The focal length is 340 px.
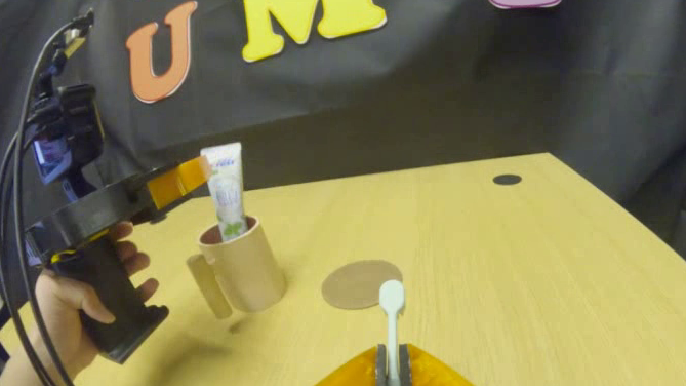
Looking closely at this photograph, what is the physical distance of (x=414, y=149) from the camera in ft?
2.33

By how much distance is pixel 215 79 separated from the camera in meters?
0.79

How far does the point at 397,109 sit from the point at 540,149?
1.095 ft

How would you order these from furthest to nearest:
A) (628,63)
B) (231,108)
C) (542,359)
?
(231,108), (628,63), (542,359)

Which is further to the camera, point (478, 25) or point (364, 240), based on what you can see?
point (478, 25)

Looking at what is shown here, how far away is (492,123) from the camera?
2.069 ft

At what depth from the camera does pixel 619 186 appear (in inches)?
21.60

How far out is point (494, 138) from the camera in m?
0.64

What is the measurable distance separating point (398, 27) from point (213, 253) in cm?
60.0

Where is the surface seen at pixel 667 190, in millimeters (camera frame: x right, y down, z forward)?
(749, -15, 482)

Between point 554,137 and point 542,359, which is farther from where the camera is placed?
point 554,137

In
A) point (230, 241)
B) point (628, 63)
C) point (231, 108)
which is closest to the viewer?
point (230, 241)

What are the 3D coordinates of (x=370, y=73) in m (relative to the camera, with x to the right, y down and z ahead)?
(0.052, -0.294, 0.667)

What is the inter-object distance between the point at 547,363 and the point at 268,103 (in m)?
0.79

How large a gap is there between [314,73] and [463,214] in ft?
1.61

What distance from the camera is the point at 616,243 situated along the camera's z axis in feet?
0.93

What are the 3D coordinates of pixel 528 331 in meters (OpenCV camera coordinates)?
(0.154, 0.136, 0.225)

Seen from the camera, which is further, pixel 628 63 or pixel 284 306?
pixel 628 63

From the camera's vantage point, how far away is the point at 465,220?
448mm

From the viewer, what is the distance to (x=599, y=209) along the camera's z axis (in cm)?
36.4

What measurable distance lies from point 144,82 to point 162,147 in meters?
0.27

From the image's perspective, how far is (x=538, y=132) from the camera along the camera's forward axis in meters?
0.60

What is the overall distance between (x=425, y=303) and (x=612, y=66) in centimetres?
65.0
